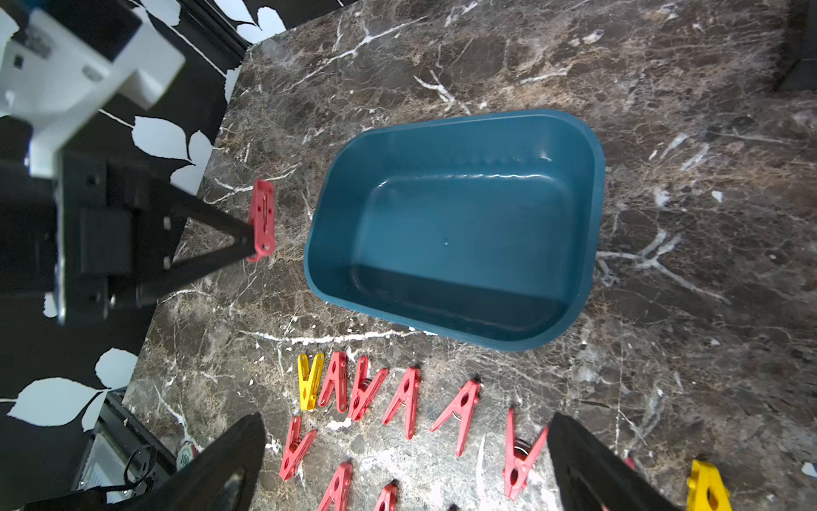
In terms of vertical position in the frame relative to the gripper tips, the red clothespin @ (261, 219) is further up.
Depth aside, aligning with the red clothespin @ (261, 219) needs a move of 10.4 cm to the left and 2.2 cm up.
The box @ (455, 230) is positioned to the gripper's right.
